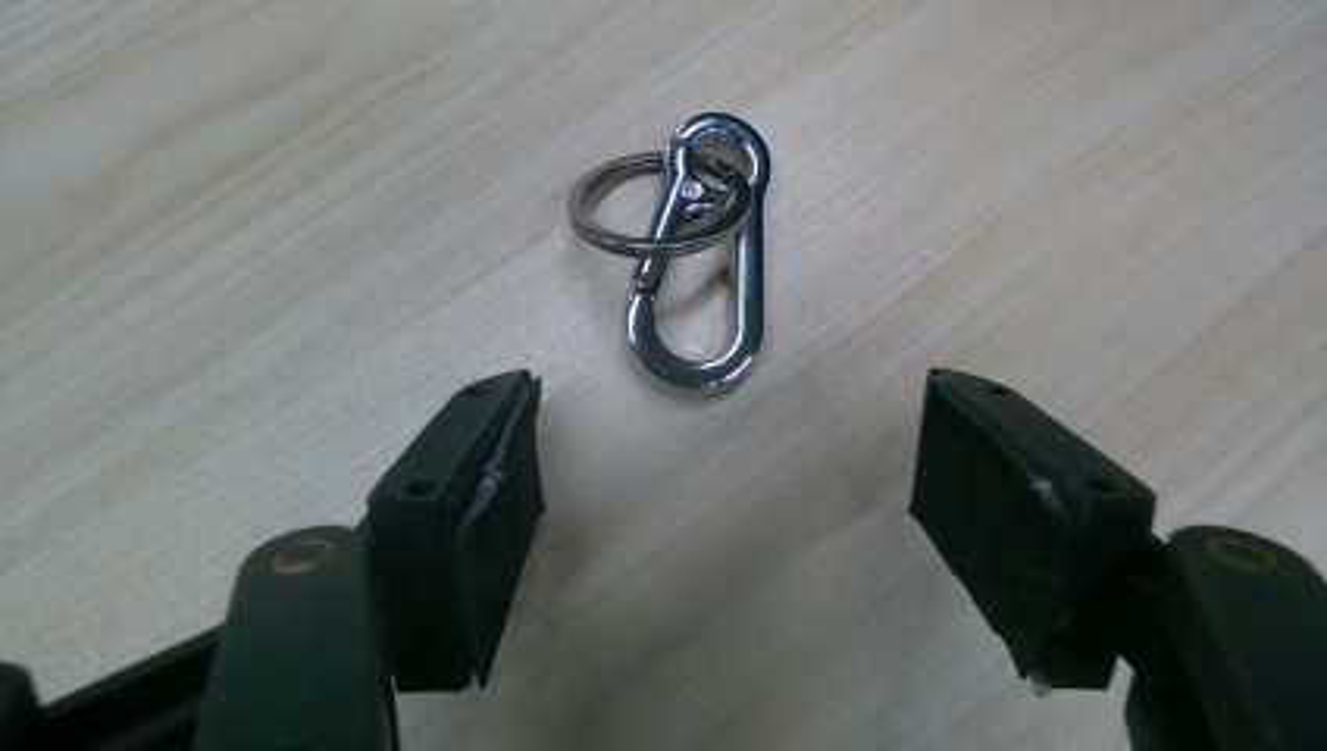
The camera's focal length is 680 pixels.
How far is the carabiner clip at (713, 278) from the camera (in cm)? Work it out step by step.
True size ≈ 4.1 cm
Opposite edges: (653, 155), (753, 360)
Size in the image = √((753 − 653)² + (360 − 155)²) = 228 px
Depth = focal length × true size ÷ size in the image = 680 × 4.1 ÷ 228 = 12.2 cm
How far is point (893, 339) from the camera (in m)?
0.12
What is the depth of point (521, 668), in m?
0.11
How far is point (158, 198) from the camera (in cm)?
11.5
